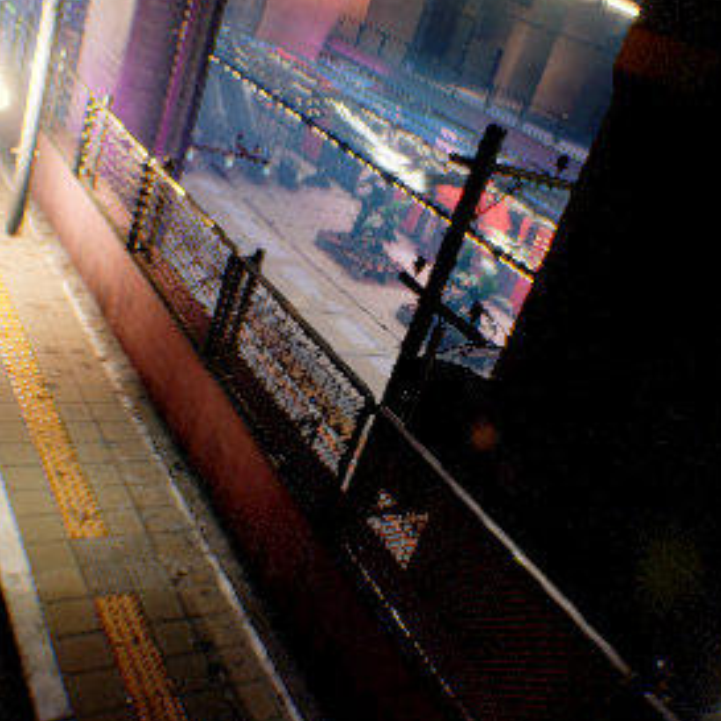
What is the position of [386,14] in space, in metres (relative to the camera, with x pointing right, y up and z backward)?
(1.74, 22.43, -54.61)

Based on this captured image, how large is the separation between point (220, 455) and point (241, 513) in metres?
0.66

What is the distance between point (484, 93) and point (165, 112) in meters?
54.7

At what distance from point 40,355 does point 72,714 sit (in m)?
4.82

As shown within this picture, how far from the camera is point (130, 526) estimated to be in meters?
7.37

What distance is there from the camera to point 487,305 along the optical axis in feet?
123

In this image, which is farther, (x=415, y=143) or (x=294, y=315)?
(x=415, y=143)

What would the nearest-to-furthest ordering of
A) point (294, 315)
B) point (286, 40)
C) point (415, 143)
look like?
point (294, 315), point (415, 143), point (286, 40)

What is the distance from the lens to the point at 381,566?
249 inches

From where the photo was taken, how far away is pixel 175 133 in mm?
16349

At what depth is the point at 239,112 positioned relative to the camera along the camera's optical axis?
48591mm

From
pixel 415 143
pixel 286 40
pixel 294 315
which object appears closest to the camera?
pixel 294 315

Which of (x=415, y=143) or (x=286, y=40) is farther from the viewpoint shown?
(x=286, y=40)

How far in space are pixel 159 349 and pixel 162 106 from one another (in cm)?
841

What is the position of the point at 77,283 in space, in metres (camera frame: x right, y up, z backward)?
(-3.74, 1.02, -11.27)

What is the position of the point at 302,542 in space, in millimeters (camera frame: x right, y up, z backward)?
(-451, -1423, -6639)

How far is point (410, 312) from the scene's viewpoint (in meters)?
31.5

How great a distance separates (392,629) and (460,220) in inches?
171

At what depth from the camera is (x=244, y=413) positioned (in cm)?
746

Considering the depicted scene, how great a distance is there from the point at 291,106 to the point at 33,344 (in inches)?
722

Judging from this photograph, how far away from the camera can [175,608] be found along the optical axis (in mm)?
6685

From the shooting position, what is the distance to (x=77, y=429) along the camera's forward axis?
8.40 m
